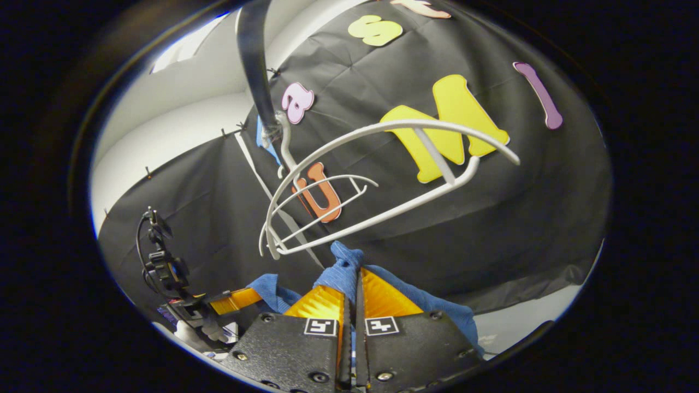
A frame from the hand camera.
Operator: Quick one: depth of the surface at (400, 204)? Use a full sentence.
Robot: From where the picture was taken, the surface at (400, 204) is about 0.629 metres away.
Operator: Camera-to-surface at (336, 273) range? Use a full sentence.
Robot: The depth of the surface at (336, 273) is 0.125 metres.
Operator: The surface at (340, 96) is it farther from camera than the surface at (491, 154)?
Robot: Yes.
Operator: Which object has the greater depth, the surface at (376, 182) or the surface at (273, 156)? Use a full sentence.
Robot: Depth comparison of the surface at (376, 182) and the surface at (273, 156): the farther is the surface at (273, 156).
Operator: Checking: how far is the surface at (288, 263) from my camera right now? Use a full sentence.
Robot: The surface at (288, 263) has a depth from the camera of 0.931 metres.
